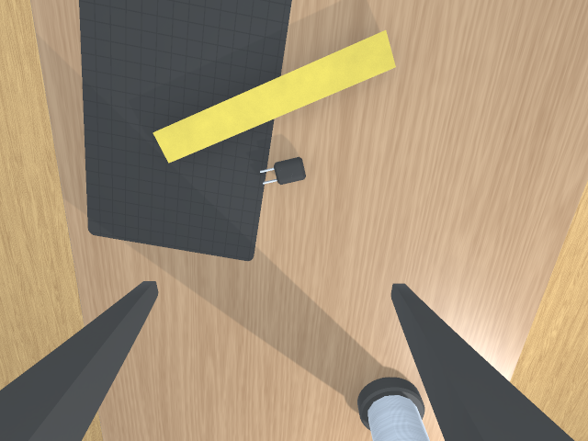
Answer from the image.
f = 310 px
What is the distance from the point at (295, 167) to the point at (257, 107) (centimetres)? Roughly 7 cm
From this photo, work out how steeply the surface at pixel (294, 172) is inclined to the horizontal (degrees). Roughly 1 degree
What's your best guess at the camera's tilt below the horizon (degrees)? Roughly 71 degrees
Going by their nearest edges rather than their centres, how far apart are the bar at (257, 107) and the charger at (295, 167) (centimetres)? Roughly 4 cm
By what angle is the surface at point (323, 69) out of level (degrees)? Roughly 0 degrees
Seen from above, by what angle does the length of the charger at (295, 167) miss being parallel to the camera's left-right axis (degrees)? Roughly 13 degrees
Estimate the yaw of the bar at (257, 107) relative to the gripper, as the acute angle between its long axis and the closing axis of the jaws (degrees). Roughly 22 degrees
